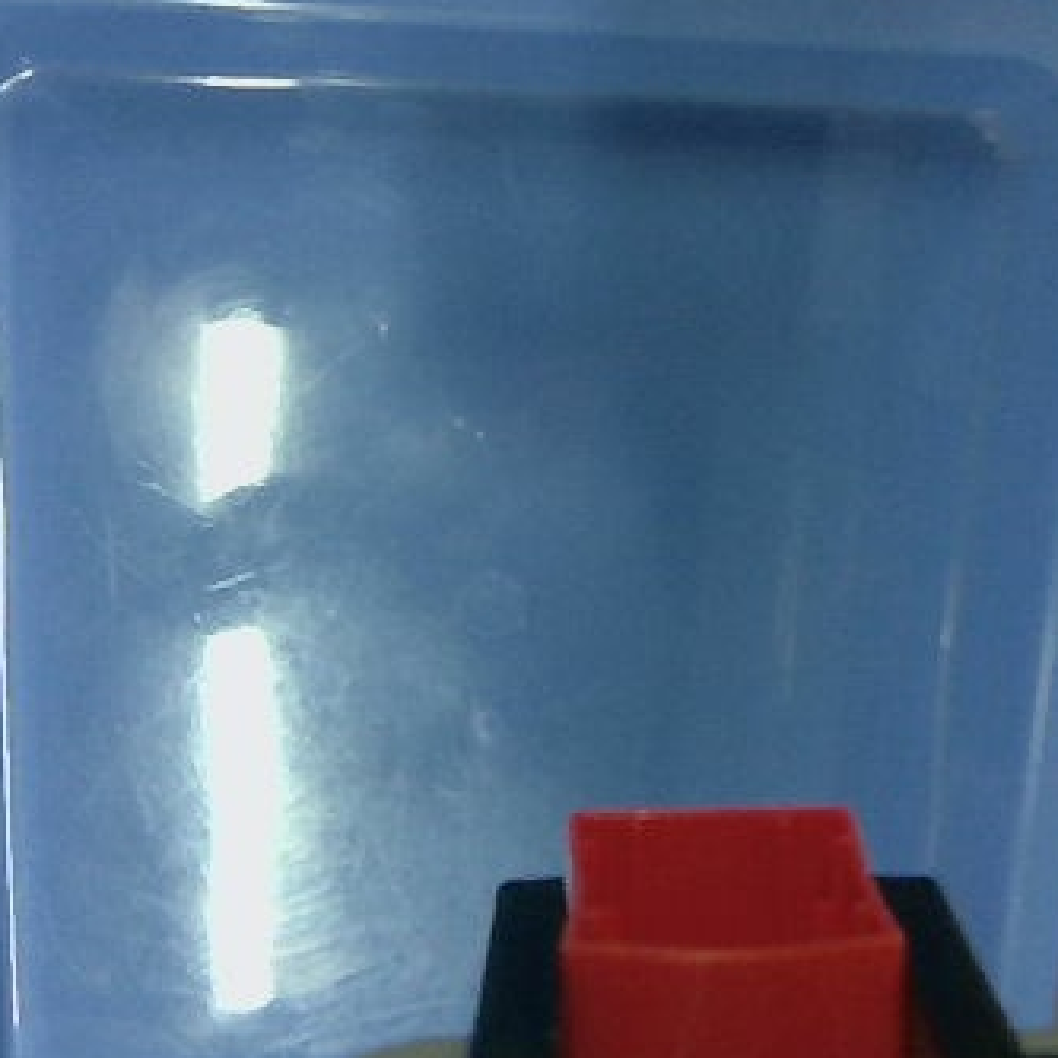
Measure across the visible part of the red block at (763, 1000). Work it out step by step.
Actual size ≈ 3.0 cm
Edges: (560, 1000), (910, 1000)
Size in the image = 910 - 560 = 350 px
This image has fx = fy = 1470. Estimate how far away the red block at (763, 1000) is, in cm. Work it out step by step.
Depth = focal length × actual size / size in the image = 1470 × 3.0 / 350 = 12.6 cm
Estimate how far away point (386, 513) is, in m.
0.32
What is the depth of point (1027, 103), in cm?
29.9
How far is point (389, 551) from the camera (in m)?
0.32
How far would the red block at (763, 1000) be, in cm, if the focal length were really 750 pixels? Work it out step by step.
Depth = focal length × actual size / size in the image = 750 × 3.0 / 350 = 6.4 cm
